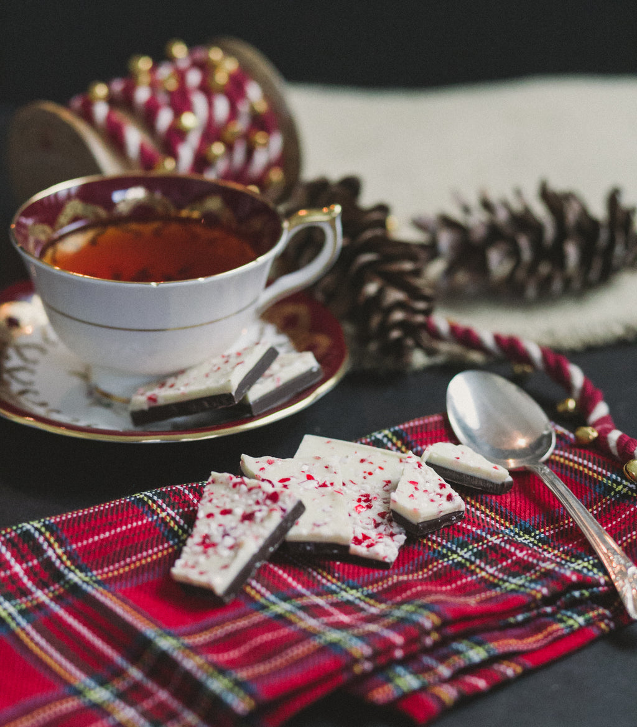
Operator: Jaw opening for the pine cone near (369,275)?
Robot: 0.046 metres
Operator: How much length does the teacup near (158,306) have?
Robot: 0.103 metres
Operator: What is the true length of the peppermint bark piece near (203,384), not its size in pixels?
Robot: 0.050 metres
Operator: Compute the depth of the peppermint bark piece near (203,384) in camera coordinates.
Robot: 0.344 metres
